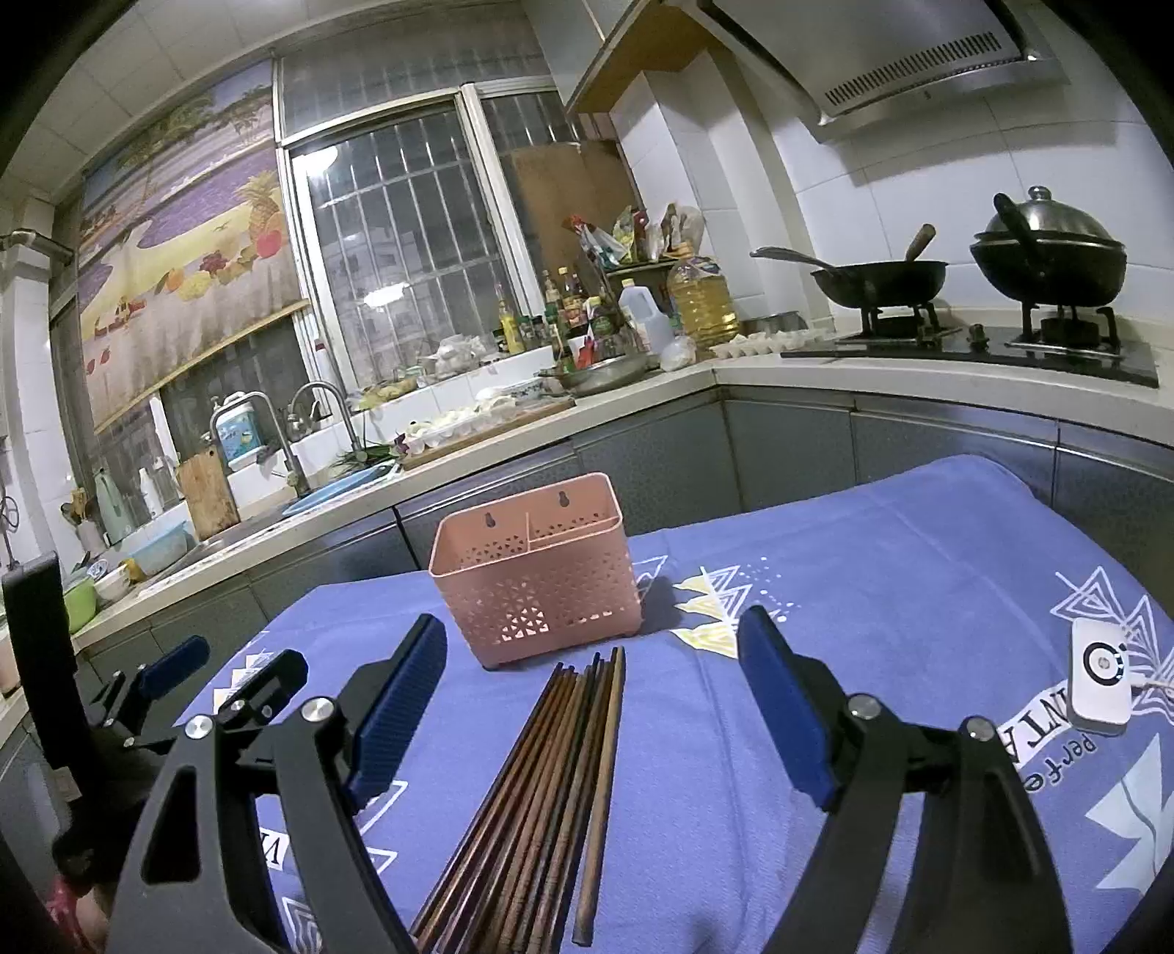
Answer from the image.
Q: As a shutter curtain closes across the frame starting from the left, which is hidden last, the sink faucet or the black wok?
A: The black wok
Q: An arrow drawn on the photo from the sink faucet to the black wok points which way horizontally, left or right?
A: Right
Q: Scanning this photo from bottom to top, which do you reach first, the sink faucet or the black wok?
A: The sink faucet
